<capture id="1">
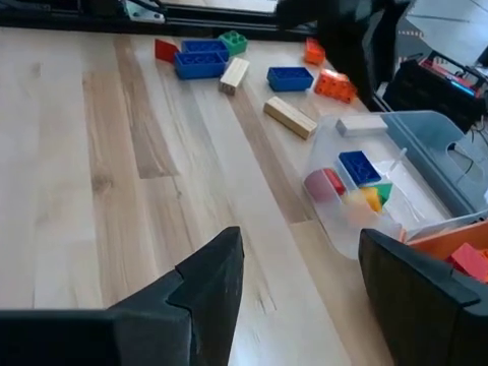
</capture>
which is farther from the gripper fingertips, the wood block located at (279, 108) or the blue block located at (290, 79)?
the blue block
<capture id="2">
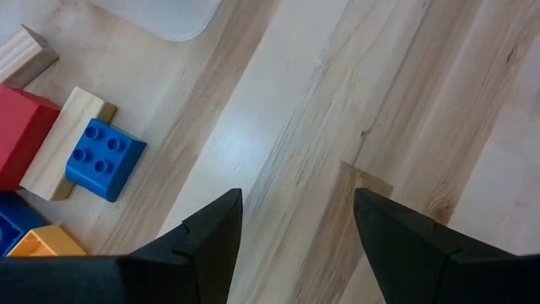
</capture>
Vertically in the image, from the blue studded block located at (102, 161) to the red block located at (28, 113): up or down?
up
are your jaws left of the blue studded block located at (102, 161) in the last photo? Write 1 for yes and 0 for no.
0
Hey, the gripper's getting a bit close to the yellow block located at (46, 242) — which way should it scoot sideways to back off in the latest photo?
right
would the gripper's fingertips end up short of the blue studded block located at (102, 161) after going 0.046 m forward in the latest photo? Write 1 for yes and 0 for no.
1
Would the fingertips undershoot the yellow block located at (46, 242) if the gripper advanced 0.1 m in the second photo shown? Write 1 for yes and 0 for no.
0
